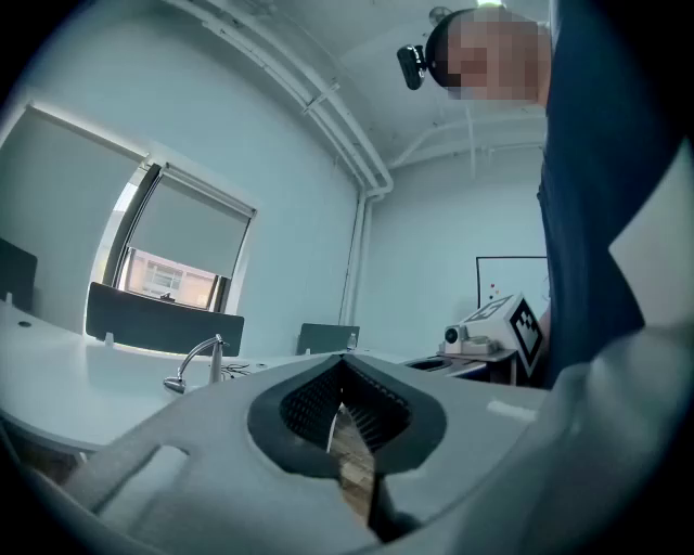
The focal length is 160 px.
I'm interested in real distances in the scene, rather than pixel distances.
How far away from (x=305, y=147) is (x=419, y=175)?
61.95 inches

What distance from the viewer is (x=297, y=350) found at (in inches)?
47.19

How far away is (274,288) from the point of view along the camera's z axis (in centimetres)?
109.1

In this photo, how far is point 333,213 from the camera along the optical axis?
1654mm

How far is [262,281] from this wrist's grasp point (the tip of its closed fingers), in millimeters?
1061

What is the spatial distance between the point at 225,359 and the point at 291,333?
0.52 metres

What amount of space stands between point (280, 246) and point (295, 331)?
2.170 ft

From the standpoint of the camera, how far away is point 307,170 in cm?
136.6

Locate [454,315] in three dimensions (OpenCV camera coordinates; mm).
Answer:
(1056, 385, 1381)

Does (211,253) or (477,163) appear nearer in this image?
(211,253)

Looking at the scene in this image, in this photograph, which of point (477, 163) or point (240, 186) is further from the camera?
point (477, 163)

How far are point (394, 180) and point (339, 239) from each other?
1.33m

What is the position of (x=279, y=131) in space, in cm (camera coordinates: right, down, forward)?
(-56.6, -124.7, 108.1)

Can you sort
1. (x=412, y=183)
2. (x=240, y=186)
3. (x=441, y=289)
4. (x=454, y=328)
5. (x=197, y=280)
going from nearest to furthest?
1. (x=454, y=328)
2. (x=240, y=186)
3. (x=197, y=280)
4. (x=441, y=289)
5. (x=412, y=183)

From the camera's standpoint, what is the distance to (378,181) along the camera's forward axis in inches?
77.98

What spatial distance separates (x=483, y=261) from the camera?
111.8 centimetres

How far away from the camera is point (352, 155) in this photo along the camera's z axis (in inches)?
60.60

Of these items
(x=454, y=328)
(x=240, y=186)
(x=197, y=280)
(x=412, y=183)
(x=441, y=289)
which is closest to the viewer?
(x=454, y=328)

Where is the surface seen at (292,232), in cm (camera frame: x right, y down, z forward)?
(-41.5, -34.3, 123.0)

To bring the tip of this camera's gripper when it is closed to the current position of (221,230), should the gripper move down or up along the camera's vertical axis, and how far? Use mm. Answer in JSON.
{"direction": "up", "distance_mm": 369}

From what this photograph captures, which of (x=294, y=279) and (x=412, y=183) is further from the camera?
(x=412, y=183)

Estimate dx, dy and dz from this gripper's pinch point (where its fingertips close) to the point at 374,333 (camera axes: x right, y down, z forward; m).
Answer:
(0.314, 0.572, 1.602)

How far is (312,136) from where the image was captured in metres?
1.41

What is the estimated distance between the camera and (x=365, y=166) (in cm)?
166.6

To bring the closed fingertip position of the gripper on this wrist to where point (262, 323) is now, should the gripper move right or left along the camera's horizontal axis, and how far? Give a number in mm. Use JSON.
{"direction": "left", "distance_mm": 550}

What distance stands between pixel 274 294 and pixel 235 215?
2.142ft

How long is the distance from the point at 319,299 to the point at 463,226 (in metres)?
1.72
